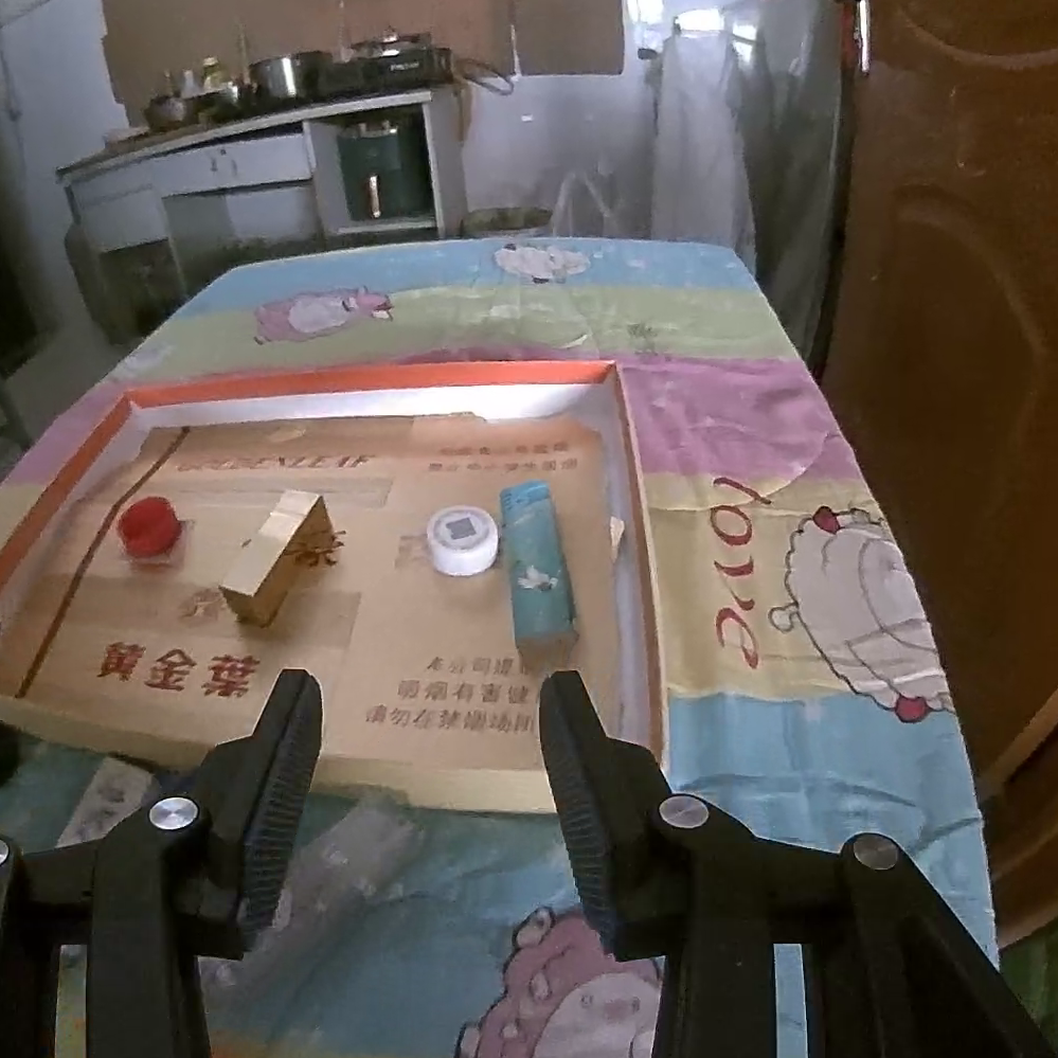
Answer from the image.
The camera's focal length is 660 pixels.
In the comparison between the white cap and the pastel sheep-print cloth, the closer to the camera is the pastel sheep-print cloth.
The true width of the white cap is 2.9 centimetres.
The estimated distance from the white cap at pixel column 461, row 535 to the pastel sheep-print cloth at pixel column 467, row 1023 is 18.0 centimetres.
